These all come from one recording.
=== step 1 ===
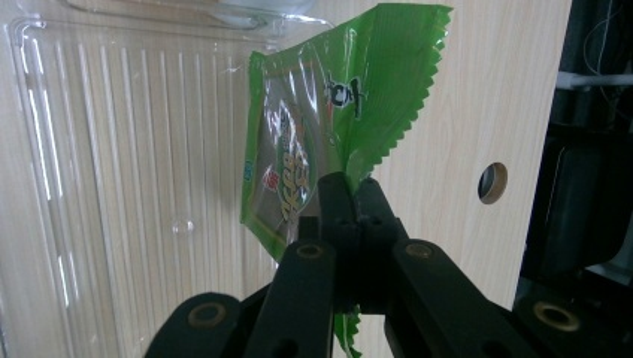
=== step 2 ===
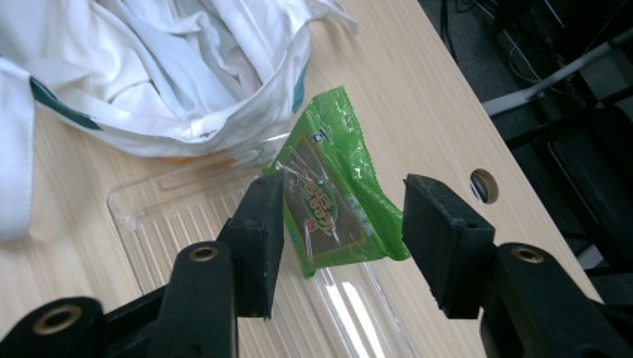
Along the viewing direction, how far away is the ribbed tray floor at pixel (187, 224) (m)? Roughly 0.295 m
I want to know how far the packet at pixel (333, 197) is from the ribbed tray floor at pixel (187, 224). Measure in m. Roughly 0.151 m
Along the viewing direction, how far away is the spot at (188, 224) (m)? Roughly 0.295 m
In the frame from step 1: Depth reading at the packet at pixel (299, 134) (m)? Roughly 0.127 m
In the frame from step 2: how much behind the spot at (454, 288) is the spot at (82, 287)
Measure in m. Roughly 0.182 m
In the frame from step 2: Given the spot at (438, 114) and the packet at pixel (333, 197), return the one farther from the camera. The spot at (438, 114)
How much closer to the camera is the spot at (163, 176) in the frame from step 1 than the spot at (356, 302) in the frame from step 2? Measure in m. 0.108 m
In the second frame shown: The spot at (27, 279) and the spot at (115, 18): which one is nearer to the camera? The spot at (27, 279)
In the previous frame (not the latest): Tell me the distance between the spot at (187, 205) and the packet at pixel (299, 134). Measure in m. Roughly 0.136 m
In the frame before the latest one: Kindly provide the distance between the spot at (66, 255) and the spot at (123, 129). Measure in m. Roughly 0.088 m
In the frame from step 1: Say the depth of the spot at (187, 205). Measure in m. Roughly 0.228 m
